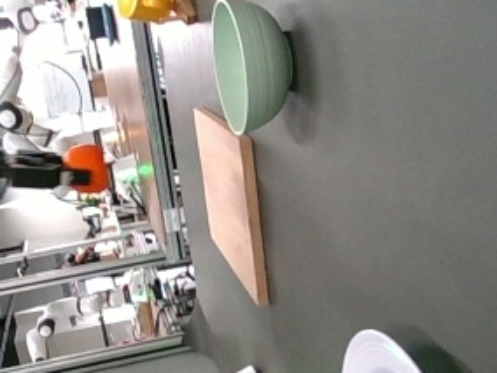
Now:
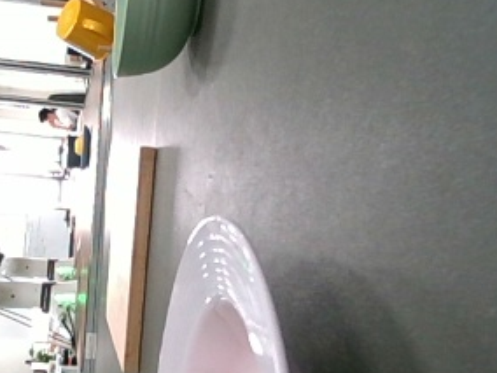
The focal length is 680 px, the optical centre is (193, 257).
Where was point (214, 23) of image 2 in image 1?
[317, 111]
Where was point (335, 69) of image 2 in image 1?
[444, 258]
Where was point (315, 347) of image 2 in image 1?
out of view
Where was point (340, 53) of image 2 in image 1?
[447, 254]
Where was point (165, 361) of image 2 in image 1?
out of view
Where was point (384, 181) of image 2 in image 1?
[484, 345]
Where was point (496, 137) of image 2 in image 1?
out of view
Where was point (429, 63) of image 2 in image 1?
out of view
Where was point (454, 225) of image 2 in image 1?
out of view
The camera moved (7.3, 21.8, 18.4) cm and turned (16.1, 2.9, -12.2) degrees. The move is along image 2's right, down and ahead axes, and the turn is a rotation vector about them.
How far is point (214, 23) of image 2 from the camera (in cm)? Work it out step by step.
In image 1: (317, 111)
Lens distortion: small
With the camera's turn undone = (317, 111) rotated by (-16.1, -2.9, 12.2) degrees = (287, 328)
Disparity in y = 328 − 23 = 305 px
Pixels from centre = 328 − 257 = 71 px
Depth = (focal length × move down − pixels from centre × move ahead) / disparity = (680 × 21.8 − 71 × 18.4) / 305 = (14824 − 1306.4) / 305 = 13517.6 / 305 = 44.3 cm
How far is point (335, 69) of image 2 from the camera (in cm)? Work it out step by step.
In image 1: (444, 258)
Lens distortion: small
With the camera's turn undone = (444, 258) rotated by (-16.1, -2.9, 12.2) degrees = (391, 504)
Disparity in y = 504 − 69 = 435 px
Pixels from centre = 504 − 257 = 247 px
Depth = (focal length × move down − pixels from centre × move ahead) / disparity = (680 × 21.8 − 247 × 18.4) / 435 = (14824 − 4544.8) / 435 = 10279.2 / 435 = 23.6 cm
